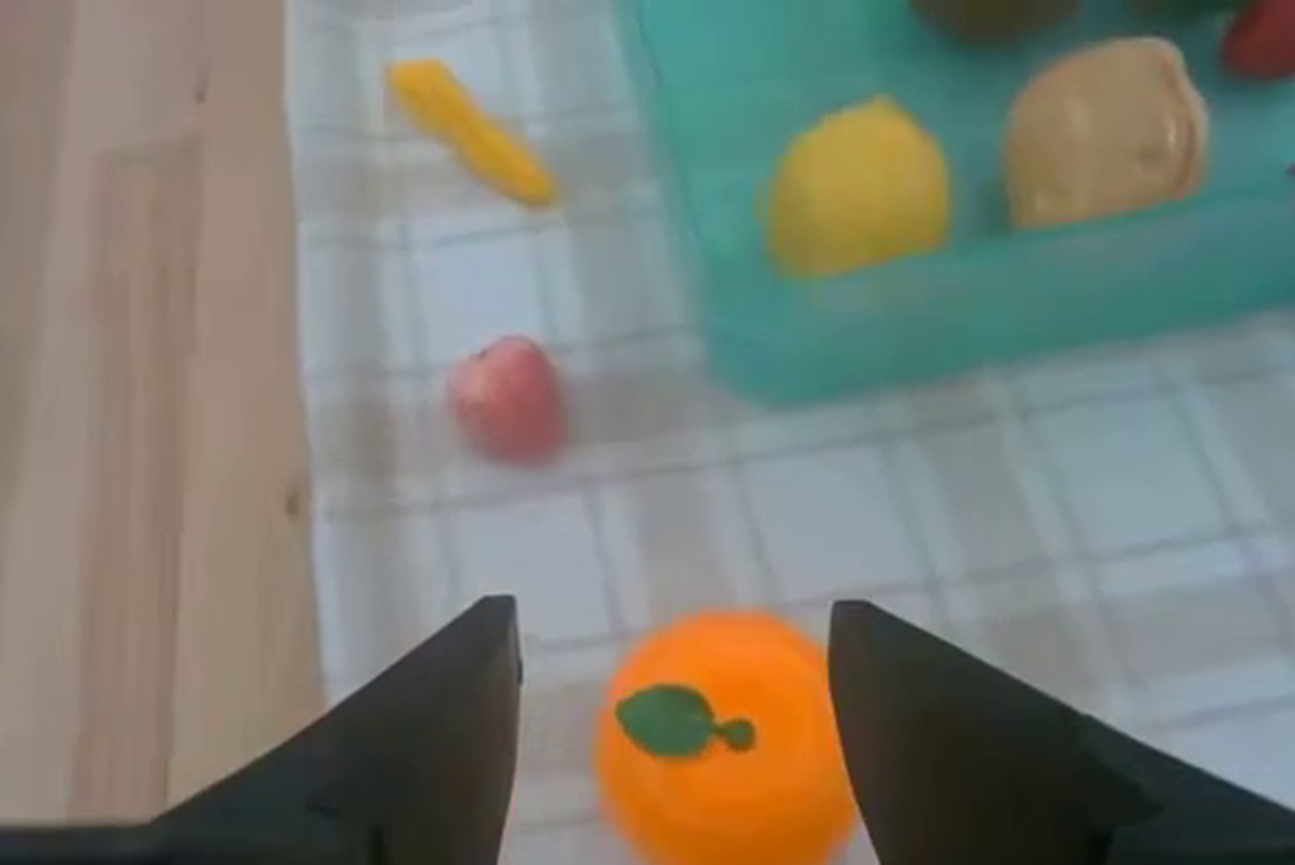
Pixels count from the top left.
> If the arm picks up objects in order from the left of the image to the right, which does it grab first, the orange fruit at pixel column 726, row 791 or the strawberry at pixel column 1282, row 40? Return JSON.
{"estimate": "the orange fruit"}
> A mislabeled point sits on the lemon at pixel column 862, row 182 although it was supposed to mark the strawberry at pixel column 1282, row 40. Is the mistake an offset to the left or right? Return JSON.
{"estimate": "left"}
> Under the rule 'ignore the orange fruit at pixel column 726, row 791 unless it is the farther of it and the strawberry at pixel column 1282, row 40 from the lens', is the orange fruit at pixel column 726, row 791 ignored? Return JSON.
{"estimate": "yes"}
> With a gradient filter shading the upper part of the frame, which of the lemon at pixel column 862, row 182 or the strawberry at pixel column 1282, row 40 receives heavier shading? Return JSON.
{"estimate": "the strawberry"}
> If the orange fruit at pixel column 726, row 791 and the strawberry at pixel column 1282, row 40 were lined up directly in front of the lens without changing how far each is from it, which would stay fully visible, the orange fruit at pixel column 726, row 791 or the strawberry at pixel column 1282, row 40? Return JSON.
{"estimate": "the orange fruit"}
